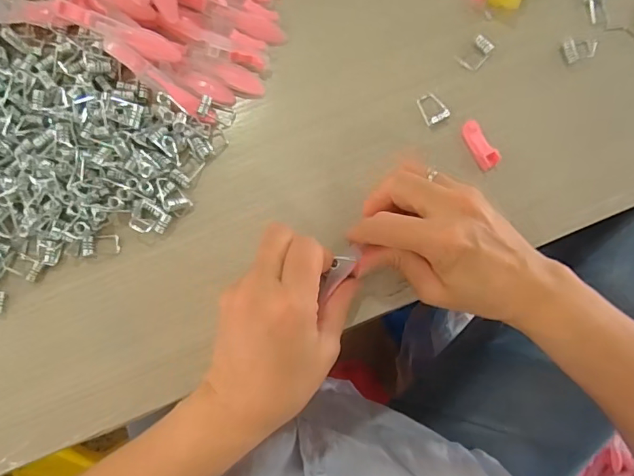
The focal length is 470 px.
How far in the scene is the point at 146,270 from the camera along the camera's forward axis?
12.06 inches

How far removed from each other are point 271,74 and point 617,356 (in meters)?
0.280

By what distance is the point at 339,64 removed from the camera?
341 mm

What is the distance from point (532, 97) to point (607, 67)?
0.058 meters

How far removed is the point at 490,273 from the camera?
26.3cm

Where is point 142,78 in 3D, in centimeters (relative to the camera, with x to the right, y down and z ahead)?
(-11.4, -10.1, 31.8)

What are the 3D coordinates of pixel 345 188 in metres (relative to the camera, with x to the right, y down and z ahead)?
(0.019, -0.031, 0.323)

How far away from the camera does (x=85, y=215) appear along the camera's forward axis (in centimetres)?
29.9

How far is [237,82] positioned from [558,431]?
0.359 m

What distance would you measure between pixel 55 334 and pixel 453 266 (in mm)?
253

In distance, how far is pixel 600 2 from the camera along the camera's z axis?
36.6 centimetres

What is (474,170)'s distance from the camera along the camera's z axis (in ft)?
1.097

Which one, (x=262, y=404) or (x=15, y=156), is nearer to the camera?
(x=262, y=404)

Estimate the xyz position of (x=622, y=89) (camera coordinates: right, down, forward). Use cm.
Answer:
(22.0, -10.4, 35.7)

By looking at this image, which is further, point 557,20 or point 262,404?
point 557,20

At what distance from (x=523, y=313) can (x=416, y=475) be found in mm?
119

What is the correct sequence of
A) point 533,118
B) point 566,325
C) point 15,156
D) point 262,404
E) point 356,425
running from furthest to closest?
point 356,425
point 533,118
point 15,156
point 566,325
point 262,404

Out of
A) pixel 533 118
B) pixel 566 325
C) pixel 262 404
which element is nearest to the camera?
pixel 262 404

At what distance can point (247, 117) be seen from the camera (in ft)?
1.080

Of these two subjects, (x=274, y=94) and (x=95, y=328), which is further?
(x=274, y=94)

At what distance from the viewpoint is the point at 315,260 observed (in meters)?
0.253

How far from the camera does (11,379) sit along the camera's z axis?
288mm

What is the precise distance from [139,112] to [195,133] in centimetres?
3.6
